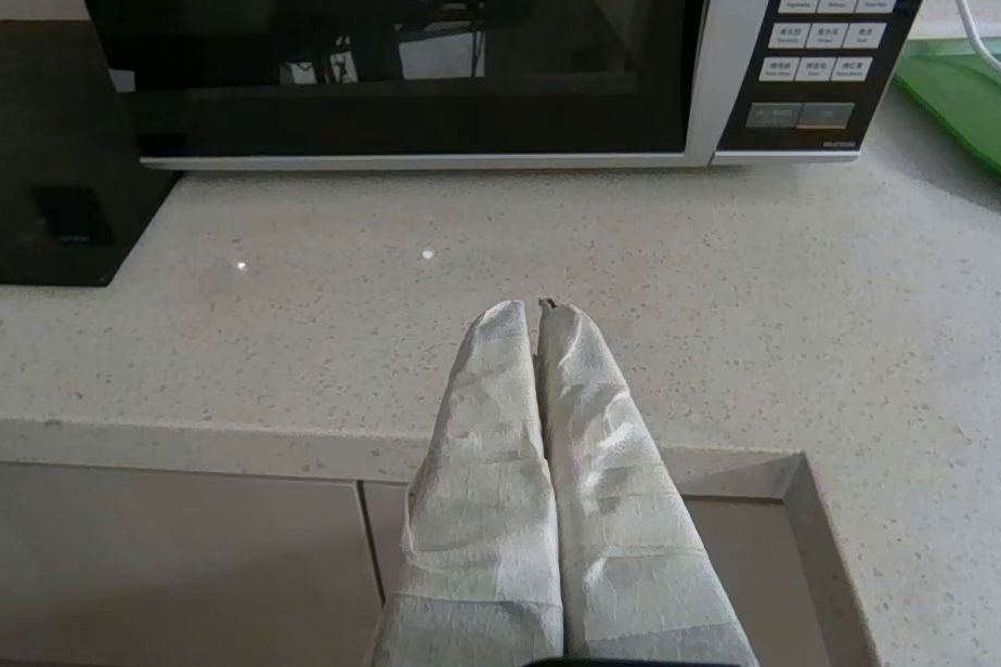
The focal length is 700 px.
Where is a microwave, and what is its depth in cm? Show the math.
Position in the image: (289, 70)
Endpoints: (109, 70), (892, 70)
Apparent size = 892 - 109 = 783 px
Physical size: about 48.5 cm
Depth = focal length * physical size / apparent size = 700 * 48.5 / 783 = 43.4 cm
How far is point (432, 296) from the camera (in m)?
0.402
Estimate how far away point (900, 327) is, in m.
0.373
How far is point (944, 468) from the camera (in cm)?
31.5
